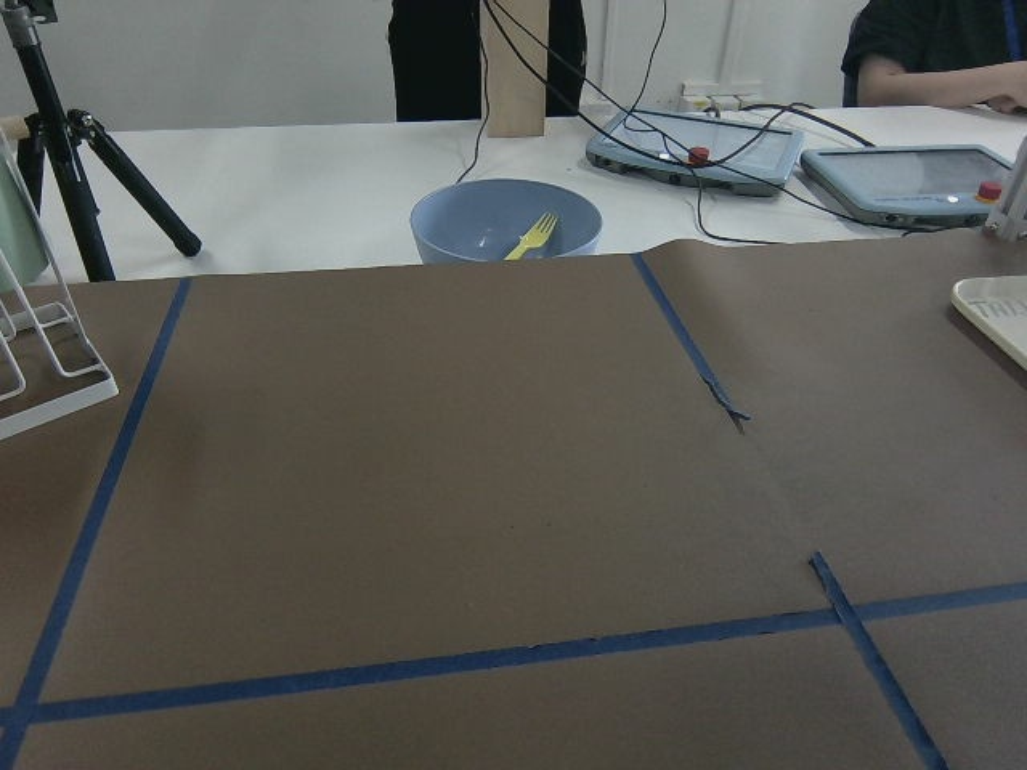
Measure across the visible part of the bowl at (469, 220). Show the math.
Real size ~ 19.4 cm
Edge pixels: (411, 223), (600, 216)
Apparent size = sqrt((600 - 411)**2 + (223 - 216)**2) = 189 px
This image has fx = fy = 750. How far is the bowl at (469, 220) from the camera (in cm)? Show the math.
Depth = focal length * real size / apparent size = 750 * 19.4 / 189 = 77.0 cm
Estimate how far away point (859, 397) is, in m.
0.530
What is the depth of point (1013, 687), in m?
0.355
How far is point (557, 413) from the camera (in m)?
0.510
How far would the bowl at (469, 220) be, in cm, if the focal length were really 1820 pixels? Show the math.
Depth = focal length * real size / apparent size = 1820 * 19.4 / 189 = 186.8 cm
